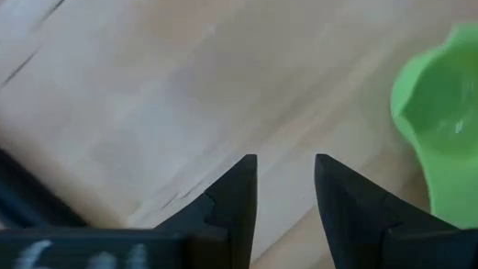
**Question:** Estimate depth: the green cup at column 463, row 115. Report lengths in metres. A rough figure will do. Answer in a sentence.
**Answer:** Measured from the camera, the green cup at column 463, row 115 is 0.18 m away.

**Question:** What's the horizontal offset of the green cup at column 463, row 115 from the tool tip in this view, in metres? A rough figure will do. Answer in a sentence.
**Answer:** Laterally, the green cup at column 463, row 115 lies away from the gripper tips by 0.11 m right.

